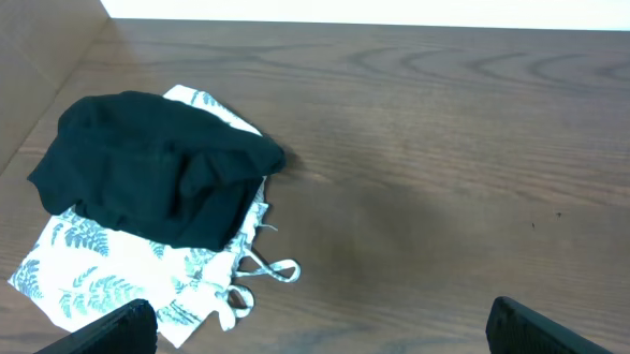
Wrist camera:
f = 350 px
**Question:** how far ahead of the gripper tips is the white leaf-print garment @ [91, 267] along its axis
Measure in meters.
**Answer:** 0.223

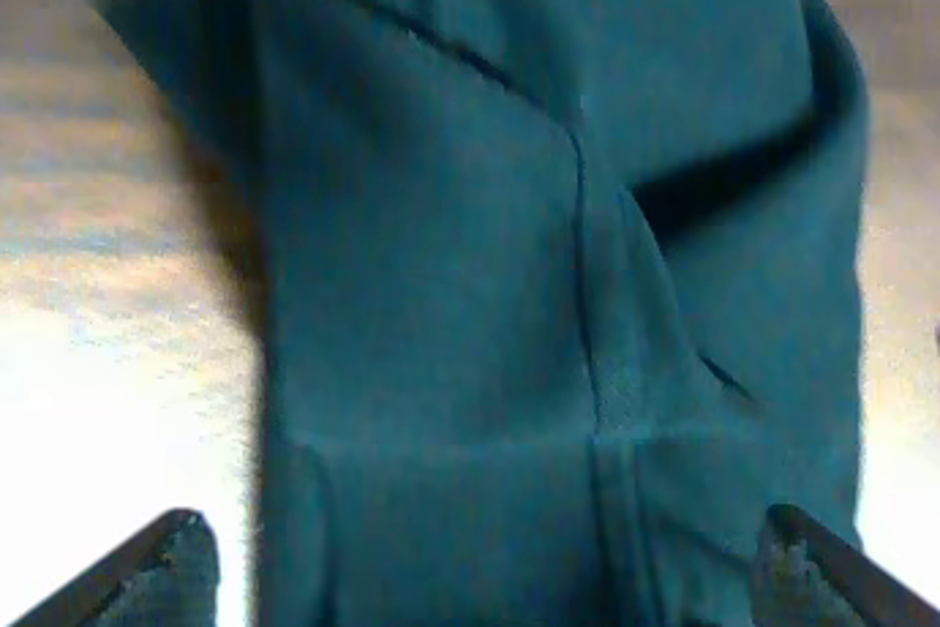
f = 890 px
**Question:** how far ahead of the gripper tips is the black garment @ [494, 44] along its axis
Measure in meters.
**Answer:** 0.101

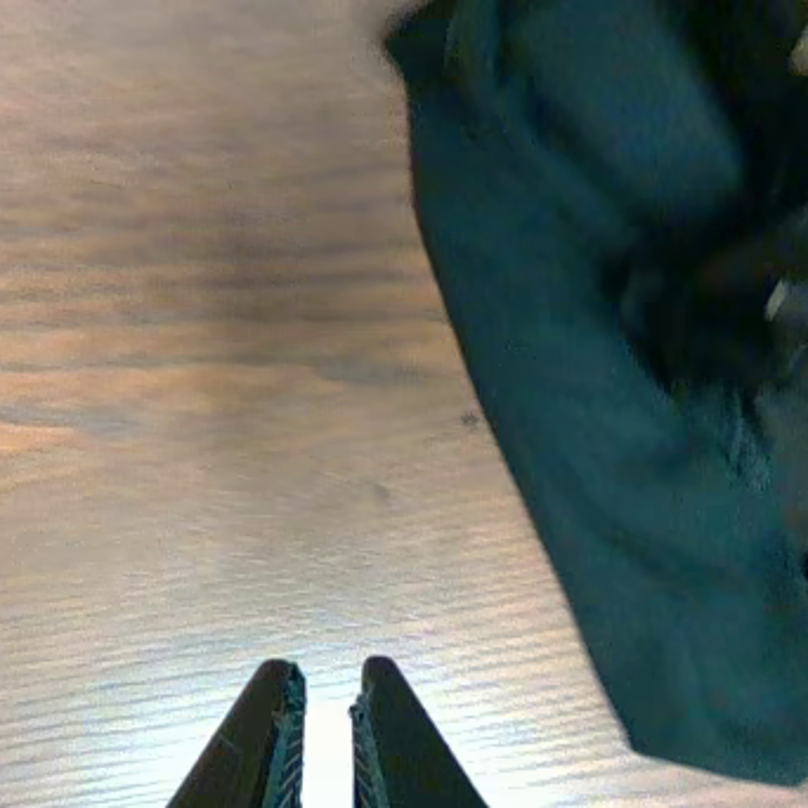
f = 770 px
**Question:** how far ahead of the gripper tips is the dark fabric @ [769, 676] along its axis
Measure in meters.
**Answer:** 0.115

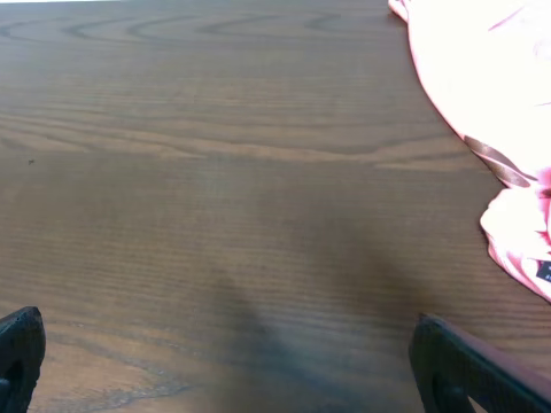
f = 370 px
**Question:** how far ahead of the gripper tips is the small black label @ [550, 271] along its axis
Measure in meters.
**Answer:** 0.109

